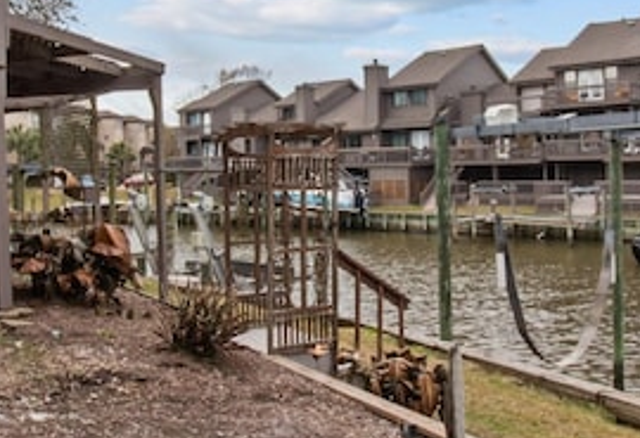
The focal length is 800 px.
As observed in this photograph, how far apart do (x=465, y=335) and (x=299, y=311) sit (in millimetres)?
6950

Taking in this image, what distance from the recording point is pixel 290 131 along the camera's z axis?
6763 millimetres

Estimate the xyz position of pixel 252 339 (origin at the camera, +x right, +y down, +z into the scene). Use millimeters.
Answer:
(-603, 1085, 7341)

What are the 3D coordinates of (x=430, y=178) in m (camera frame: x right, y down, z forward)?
(5.97, -2.20, 42.84)

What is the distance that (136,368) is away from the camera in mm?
5538

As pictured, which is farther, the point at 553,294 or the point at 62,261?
the point at 553,294

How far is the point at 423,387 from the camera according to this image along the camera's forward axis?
6.61 metres

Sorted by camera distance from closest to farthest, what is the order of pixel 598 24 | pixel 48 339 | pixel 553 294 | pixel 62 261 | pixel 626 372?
1. pixel 48 339
2. pixel 62 261
3. pixel 626 372
4. pixel 553 294
5. pixel 598 24

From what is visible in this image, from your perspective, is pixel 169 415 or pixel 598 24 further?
pixel 598 24

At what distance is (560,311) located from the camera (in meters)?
16.4

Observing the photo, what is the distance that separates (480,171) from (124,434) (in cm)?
4063

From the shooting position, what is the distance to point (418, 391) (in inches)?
261

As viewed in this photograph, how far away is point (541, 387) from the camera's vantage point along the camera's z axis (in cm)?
829

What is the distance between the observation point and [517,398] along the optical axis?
7.67 metres

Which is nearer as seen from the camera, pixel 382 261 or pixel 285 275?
pixel 285 275

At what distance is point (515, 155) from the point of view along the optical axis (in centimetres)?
3898

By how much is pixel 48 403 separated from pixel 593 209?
2866 centimetres

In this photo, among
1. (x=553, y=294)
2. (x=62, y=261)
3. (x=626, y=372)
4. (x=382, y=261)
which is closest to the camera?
(x=62, y=261)

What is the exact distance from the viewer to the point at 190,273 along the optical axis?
13407 millimetres

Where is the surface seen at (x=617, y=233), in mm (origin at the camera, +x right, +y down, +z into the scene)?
(3352, 154, 8894)

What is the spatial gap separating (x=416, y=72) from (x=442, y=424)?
45910 mm

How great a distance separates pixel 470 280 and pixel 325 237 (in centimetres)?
1334

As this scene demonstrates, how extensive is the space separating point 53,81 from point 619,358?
24.6 feet
